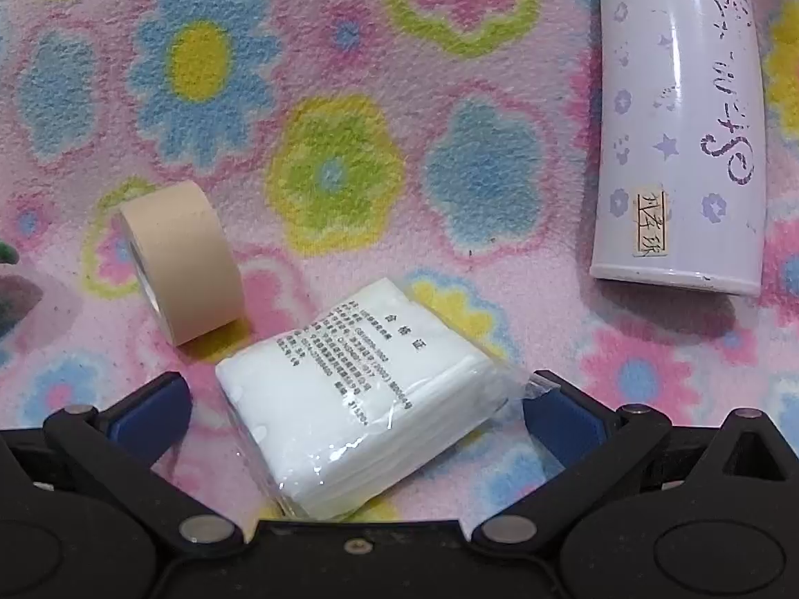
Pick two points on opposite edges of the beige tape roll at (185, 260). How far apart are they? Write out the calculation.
Actual size ~ 4.5 cm
Opposite edges: (155, 190), (211, 331)
Size in pixels = sqrt((211 - 155)**2 + (331 - 190)**2) = 152 px
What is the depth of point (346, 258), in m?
0.183
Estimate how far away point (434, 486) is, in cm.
11.9
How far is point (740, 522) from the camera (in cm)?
4.7
